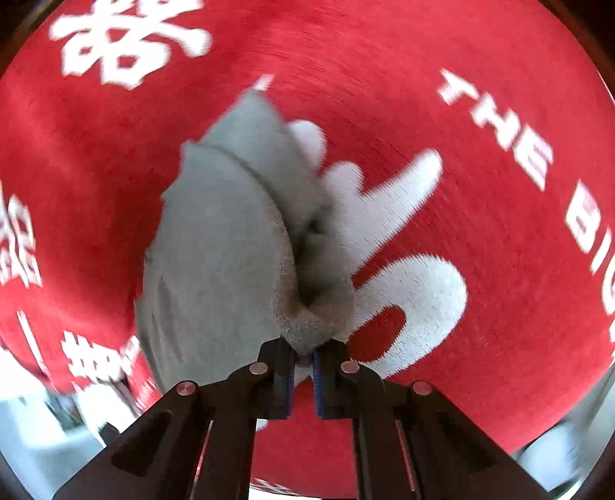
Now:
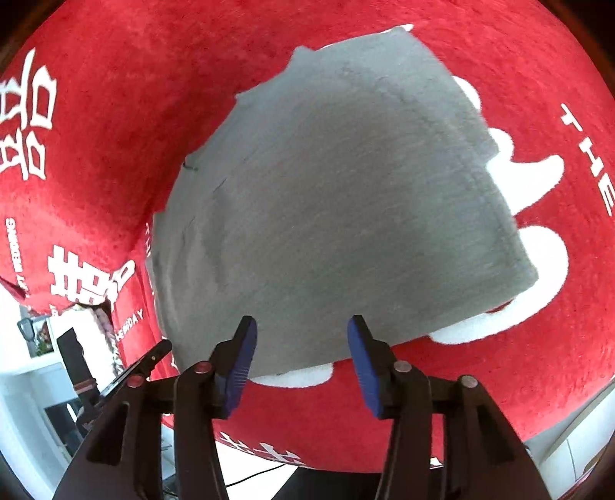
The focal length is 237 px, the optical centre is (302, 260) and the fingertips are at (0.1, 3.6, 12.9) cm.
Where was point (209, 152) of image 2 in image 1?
[157, 245]
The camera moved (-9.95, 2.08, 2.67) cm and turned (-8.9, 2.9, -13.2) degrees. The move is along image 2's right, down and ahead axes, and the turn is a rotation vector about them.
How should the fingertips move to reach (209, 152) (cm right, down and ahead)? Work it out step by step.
In image 1: (157, 245)
Lens distortion: too large to triangulate
Depth ≈ 26.8 cm
Right of the camera ≈ -12.1 cm
Down from the camera ≈ -14.1 cm
From the fingertips = (right, down, depth) - fingertips = (-12.1, -14.1, 26.8) - (0.1, 3.6, 12.9) = (-12.2, -17.7, 13.9) cm
Between the fingers? no
